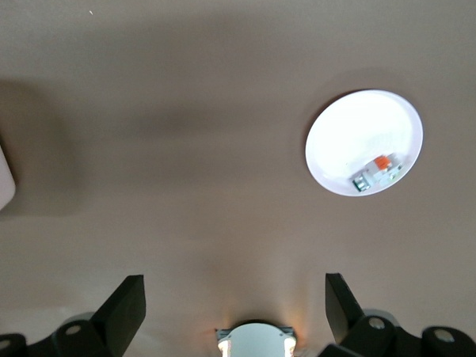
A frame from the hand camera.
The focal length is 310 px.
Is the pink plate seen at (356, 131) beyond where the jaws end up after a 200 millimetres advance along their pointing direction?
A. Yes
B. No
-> A
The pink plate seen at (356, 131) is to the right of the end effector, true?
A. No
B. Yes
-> B
